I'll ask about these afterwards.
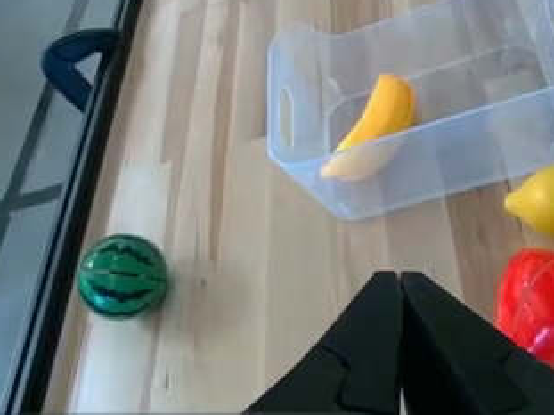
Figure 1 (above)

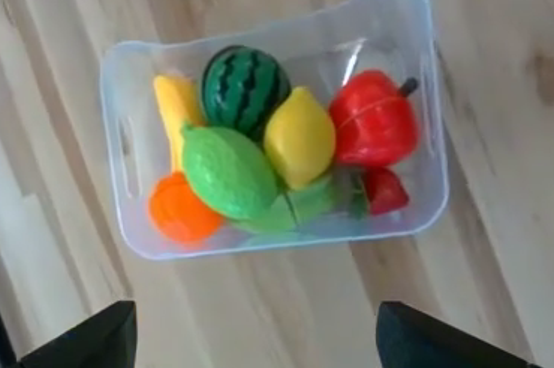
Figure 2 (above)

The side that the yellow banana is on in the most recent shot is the left.
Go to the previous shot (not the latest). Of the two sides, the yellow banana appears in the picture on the right.
